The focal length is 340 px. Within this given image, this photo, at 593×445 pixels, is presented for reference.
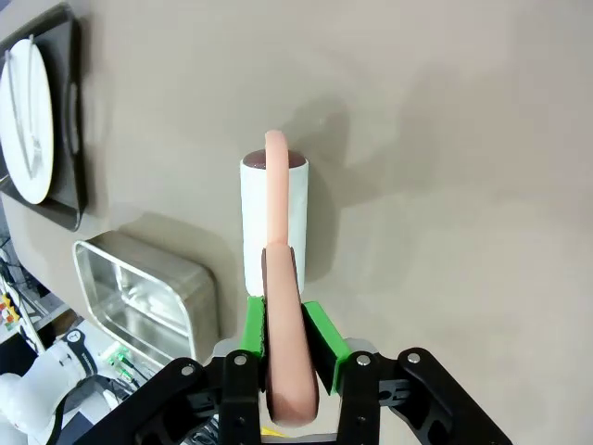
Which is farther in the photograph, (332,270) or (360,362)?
(332,270)

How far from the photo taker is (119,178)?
330mm

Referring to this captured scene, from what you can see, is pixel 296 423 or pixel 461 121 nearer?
pixel 296 423

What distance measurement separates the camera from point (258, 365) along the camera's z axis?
9.9cm

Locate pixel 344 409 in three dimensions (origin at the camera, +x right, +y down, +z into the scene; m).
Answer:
(0.013, 0.049, 0.082)

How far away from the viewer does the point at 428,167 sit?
20.2 centimetres

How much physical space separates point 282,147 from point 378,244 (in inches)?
4.26

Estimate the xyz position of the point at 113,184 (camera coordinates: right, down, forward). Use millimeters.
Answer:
(-207, -51, 338)

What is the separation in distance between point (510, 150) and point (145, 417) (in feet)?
0.735

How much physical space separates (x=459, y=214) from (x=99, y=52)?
0.372 metres

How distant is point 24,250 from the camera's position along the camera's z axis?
578mm

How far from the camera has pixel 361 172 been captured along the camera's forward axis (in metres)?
0.223

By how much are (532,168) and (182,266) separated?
0.976 ft

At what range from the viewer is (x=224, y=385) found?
0.292 ft

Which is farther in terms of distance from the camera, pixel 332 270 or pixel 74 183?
pixel 74 183

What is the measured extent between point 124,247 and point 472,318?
333mm

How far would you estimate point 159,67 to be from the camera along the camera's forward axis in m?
0.256

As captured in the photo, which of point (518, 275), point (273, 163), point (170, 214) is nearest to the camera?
point (273, 163)

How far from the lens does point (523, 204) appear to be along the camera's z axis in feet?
0.599

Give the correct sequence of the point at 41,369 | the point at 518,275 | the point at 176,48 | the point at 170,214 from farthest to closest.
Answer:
the point at 41,369
the point at 170,214
the point at 176,48
the point at 518,275

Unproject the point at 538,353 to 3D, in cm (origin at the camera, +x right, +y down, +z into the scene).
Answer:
(19.7, 10.2, 21.1)

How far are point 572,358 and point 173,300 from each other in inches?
16.07

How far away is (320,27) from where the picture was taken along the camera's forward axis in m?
0.195
